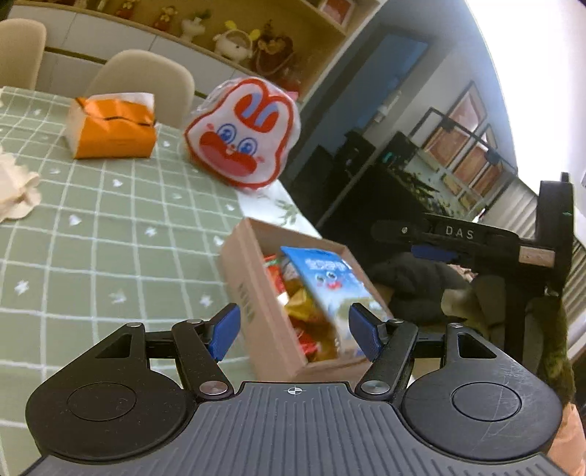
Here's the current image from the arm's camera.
Report the depth value at point 163,205.
Judging by eye, point 163,205 is 0.36 meters from the camera.
Point 411,77 vs point 329,119, which is nearer the lens?
Between point 411,77 and point 329,119, the one more in the foreground is point 411,77.
Please tell me whether point 281,364 or point 309,177 is farther from the camera.
Measured from the camera, the farther of point 281,364 and point 309,177 is point 309,177.
Could you tell me how far apart point 329,119 and point 281,364 really are?
In the real scene, point 329,119 and point 281,364 are separated by 3.18 meters, point to point.
Find the depth of point 416,75.
The z-distance from the camera to point 416,75 is 2.01 meters.
Point 391,372 is how far from the camera?
Point 391,372 has a depth from the camera of 0.07 meters.
